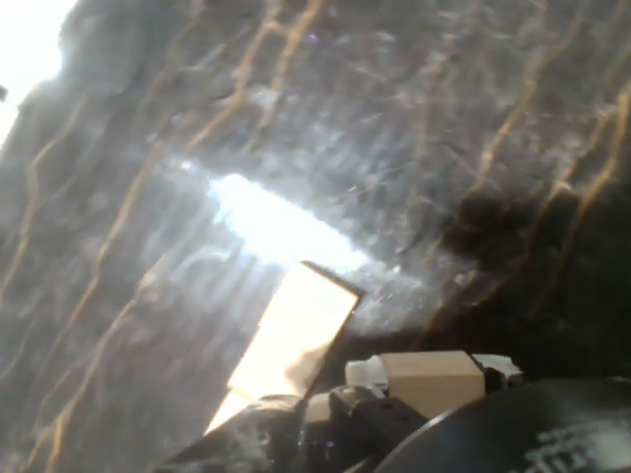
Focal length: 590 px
| distance from camera to the surface at [349, 46] (cm) | 26.8 |
| est. distance the surface at [66, 76] to the surface at [349, 46] (cm) | 13.1 |
| distance from camera to the surface at [66, 76] (cm) | 27.9 |
| depth reading for the surface at [109, 116] (cm) | 27.7 |
| sensor-to-surface at [155, 298] distance (cm) | 27.7 |
| depth of the surface at [150, 297] (cm) | 27.8 |
